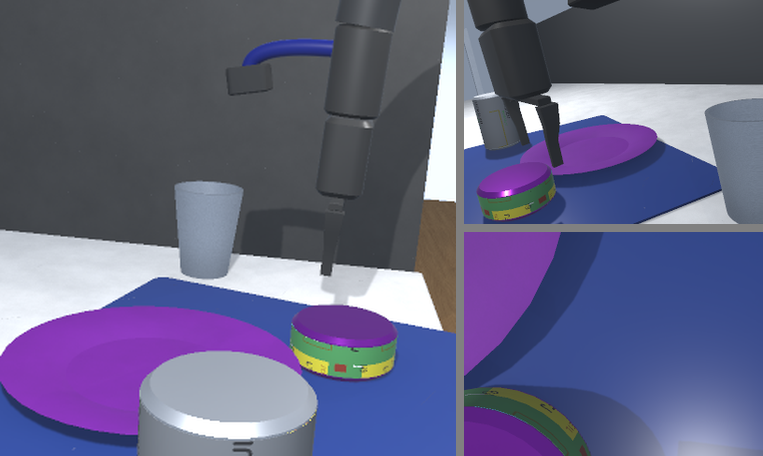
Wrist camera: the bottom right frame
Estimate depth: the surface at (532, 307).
21.0cm
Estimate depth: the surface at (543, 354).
21.4cm
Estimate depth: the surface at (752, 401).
20.6cm
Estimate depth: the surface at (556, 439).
19.2cm
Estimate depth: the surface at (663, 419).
21.2cm
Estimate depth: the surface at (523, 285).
19.5cm
